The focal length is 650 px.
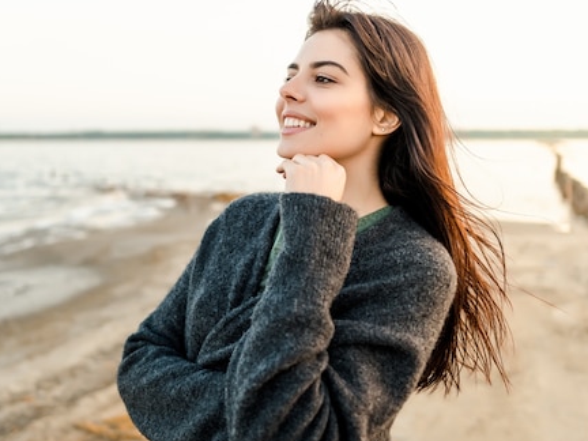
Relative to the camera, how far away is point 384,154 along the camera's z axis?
2.02 meters

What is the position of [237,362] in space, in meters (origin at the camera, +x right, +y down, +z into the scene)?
(-0.14, 0.34, 1.56)

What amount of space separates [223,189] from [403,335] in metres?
35.4

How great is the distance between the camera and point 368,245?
1821 millimetres

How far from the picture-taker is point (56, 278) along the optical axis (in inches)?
449

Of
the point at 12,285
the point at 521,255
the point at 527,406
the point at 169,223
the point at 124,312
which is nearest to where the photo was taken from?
the point at 527,406

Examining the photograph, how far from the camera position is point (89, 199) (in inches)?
1163

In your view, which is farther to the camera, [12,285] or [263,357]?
[12,285]

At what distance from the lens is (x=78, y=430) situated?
16.4 feet

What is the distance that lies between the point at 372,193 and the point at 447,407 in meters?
3.85

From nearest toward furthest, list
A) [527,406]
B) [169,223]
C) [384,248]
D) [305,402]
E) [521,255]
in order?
[305,402] < [384,248] < [527,406] < [521,255] < [169,223]

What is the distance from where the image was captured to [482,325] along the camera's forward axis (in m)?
2.25

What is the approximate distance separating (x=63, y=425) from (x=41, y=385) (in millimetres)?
1076

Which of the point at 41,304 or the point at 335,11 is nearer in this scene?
the point at 335,11

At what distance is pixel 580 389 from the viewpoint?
5627 mm

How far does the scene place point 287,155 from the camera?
185 cm

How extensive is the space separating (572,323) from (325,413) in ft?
22.8

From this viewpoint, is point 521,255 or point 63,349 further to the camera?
point 521,255

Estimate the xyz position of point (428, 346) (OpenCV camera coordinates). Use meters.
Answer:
(0.34, 0.32, 1.68)

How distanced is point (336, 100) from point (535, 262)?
36.7 feet

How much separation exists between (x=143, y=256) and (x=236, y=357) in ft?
41.2

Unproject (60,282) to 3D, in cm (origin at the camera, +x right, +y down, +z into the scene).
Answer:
(-406, 108, 1106)

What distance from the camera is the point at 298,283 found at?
1526 millimetres
